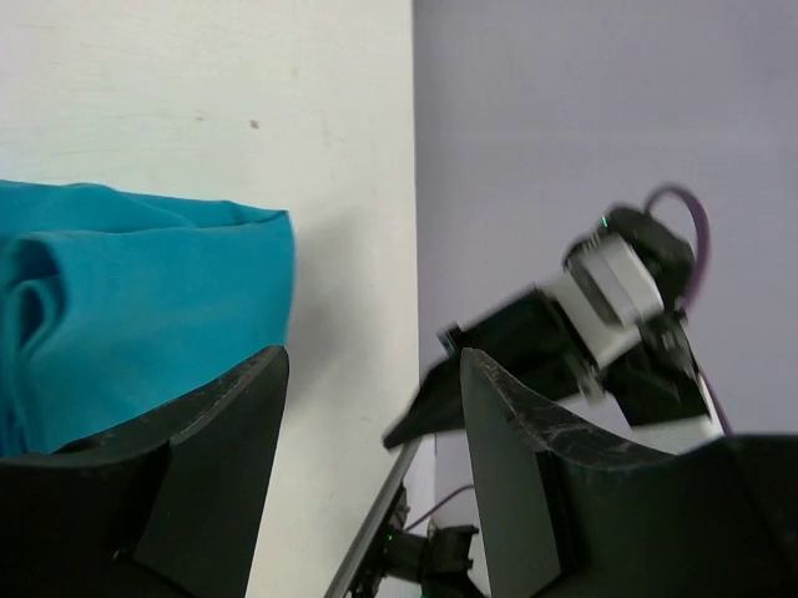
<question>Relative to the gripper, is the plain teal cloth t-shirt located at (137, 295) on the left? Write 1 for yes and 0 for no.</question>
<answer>1</answer>
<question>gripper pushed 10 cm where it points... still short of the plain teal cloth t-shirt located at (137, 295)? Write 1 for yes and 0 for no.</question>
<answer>0</answer>
